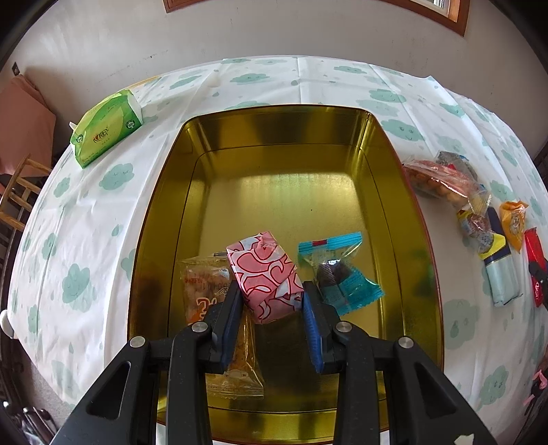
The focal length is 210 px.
The front-to-back separation from the point at (216, 403) back to the point at (170, 317) is 31 millimeters.
The depth of the point at (244, 82) is 305 millimeters.
In this image, the depth of the point at (368, 156) is roughly 186 millimeters.
The point at (157, 69) has a depth from the camera of 875 millimeters.
